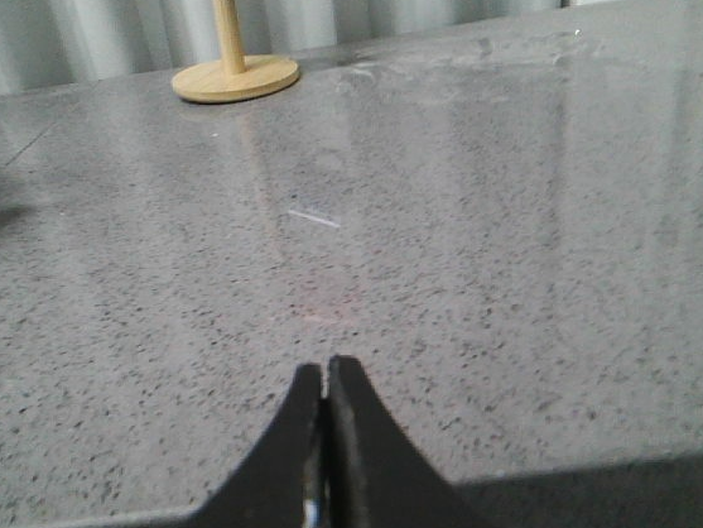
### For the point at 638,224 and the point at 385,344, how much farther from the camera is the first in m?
0.056 meters

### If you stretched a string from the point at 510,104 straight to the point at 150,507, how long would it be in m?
0.388 meters

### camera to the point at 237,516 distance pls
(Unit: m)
0.068 meters

